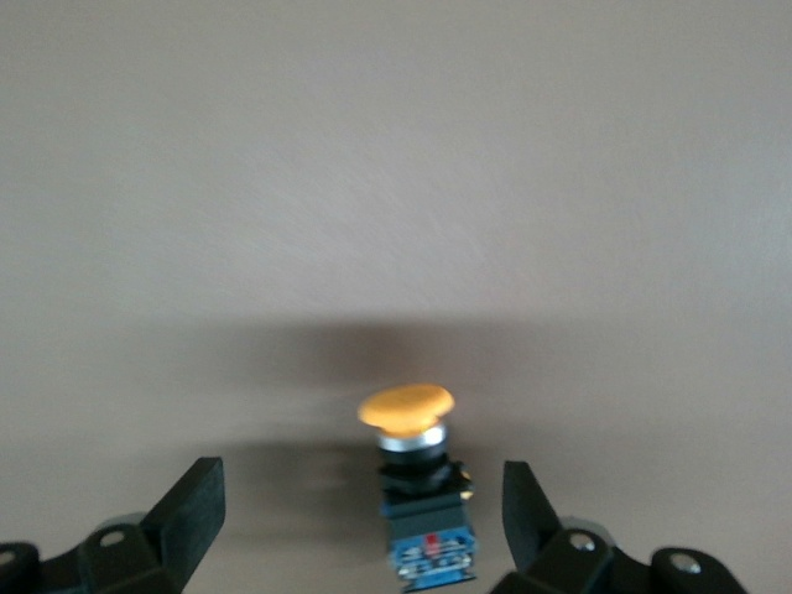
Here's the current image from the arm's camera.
In image space, the end effector points at the button at 416,484 after moving down.
Moving straight along its axis, the tool tip reaches the level of the button at 416,484 after 3.7 centimetres.
To center on the button at 416,484, the arm must translate right.
